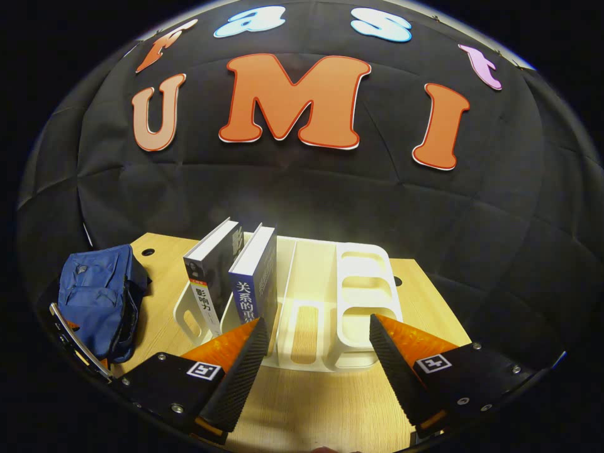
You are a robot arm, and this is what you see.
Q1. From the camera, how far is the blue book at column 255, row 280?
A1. 21.6 centimeters

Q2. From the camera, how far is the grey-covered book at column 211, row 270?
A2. 24.7 centimeters

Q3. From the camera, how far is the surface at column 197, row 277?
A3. 22.8 centimeters

